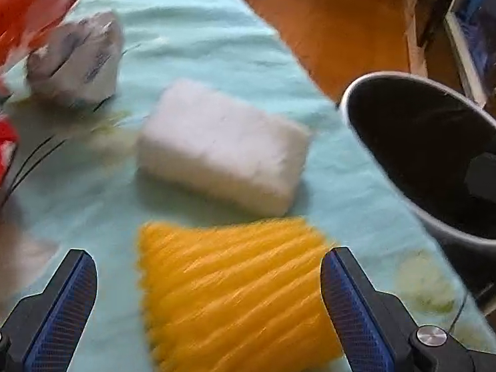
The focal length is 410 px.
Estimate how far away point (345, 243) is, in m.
0.200
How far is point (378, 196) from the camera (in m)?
0.225
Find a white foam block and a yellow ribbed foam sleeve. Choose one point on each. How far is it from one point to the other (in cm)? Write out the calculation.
White foam block: at (222, 145), depth: about 19.4 cm
Yellow ribbed foam sleeve: at (235, 312), depth: about 12.8 cm
Offset across the image: about 5.5 cm
Depth offset = 19.4 - 12.8 = 6.6 cm
Total distance = sqrt(offset across the image^2 + depth offset^2) = sqrt(5.5^2 + 6.6^2) = 8.6 cm
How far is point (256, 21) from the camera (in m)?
0.340
